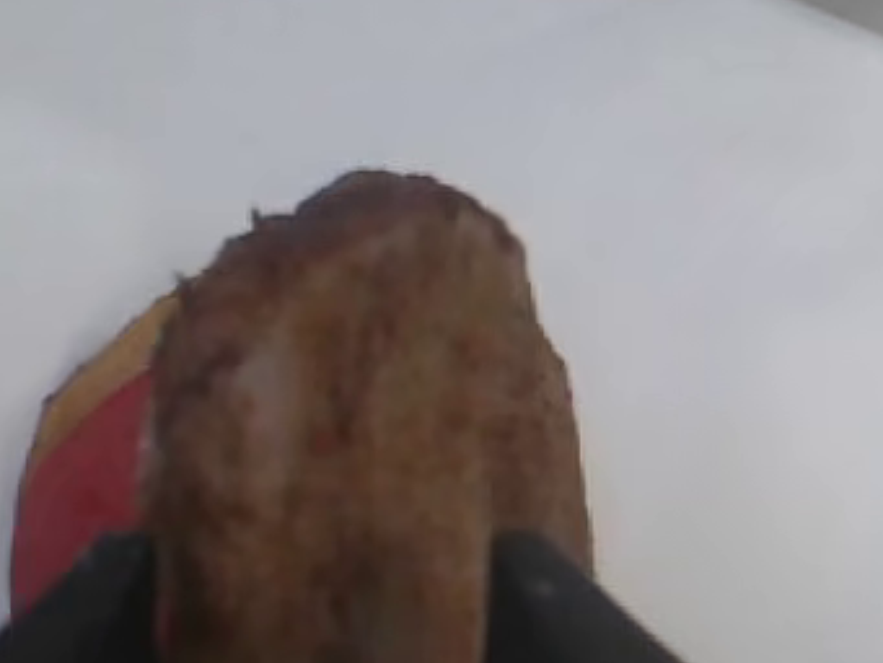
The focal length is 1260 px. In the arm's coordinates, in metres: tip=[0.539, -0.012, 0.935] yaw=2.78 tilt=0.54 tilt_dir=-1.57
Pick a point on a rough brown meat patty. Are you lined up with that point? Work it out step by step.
Rough brown meat patty: pixel (348, 565)
Where the gripper would land: (323, 626)
Gap right in the image ≈ 0.003 m
Gap up in the image ≈ 0.006 m
Image right, in the arm's axes = (cos(yaw), sin(yaw)) = (cos(2.78), sin(2.78)) = (-0.935, 0.354)
Image up, in the arm's axes = (-sin(yaw), cos(yaw)) = (-0.354, -0.935)
Move = gap right × image right + gap up × image up = 0.003 × (-0.935, 0.354) + 0.006 × (-0.354, -0.935) = (-0.005, -0.005) m
Target = tip + move = (0.539, -0.012) + (-0.005, -0.005) = (0.534, -0.017) m
Length of the move = √((-0.005)² + (-0.005)²) = 0.007 m
Lined up (within 0.02 m)? 0.007 < 0.02, so yes
